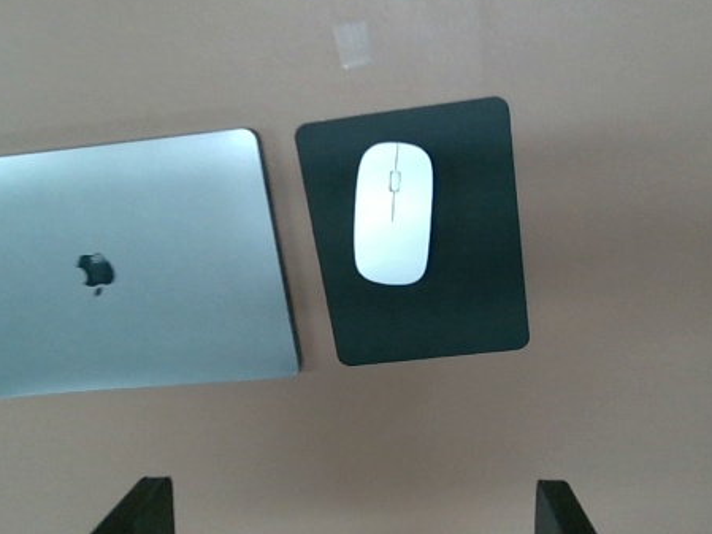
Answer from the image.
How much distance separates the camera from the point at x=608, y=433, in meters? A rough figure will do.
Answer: 0.52 m
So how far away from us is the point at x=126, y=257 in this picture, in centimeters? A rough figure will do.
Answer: 51 cm
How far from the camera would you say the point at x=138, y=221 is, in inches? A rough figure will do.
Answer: 20 in
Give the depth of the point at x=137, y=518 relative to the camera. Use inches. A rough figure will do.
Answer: 5 in
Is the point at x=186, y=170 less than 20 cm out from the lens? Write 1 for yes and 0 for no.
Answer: 0
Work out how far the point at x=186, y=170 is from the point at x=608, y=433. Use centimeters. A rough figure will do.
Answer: 42 cm
